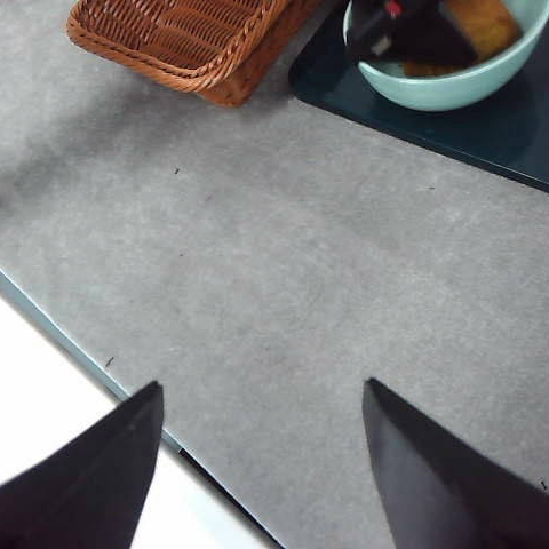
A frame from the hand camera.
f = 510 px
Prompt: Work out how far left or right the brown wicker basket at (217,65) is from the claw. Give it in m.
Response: Left by 0.029 metres

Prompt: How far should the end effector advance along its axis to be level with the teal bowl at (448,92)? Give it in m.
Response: 0.210 metres

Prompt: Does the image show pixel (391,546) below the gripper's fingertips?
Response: Yes

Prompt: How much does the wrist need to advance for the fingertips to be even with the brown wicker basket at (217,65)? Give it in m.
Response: 0.275 metres

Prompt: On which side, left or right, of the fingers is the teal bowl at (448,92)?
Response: Right

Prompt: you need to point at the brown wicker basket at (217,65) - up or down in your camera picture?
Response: Up

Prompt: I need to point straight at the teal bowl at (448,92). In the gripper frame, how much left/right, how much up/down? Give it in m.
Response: Right by 0.107 metres, up by 0.061 metres

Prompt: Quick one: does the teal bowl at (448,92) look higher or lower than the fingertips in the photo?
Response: Higher

